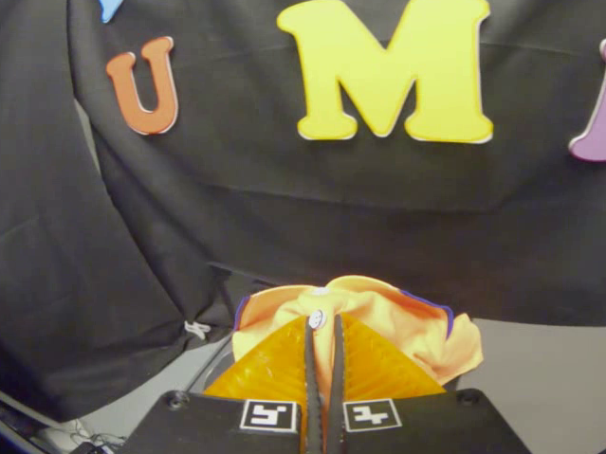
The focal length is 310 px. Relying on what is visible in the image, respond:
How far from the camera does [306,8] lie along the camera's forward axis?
0.41 m

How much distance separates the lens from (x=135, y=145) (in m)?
0.86

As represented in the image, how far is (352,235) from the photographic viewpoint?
2.376 ft

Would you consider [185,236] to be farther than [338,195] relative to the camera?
Yes

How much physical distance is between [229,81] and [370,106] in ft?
1.05

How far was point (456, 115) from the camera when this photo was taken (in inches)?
17.35

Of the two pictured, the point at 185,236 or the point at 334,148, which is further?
the point at 185,236

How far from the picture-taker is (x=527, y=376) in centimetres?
40.2

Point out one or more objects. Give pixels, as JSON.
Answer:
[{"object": "bunched orange cloth garment", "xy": [368, 315]}, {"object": "grey worktop", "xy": [567, 381]}]

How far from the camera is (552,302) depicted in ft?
1.94

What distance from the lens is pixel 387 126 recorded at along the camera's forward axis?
1.664ft

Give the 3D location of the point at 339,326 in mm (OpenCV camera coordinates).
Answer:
(16, 51, 129)

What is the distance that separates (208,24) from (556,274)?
3.477 ft

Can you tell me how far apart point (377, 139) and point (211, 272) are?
0.92 m

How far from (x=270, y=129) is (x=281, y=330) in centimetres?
57.1

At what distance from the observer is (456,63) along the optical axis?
381mm

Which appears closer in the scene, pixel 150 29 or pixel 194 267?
pixel 150 29

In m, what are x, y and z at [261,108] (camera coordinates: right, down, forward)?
(-0.092, -0.282, 0.594)
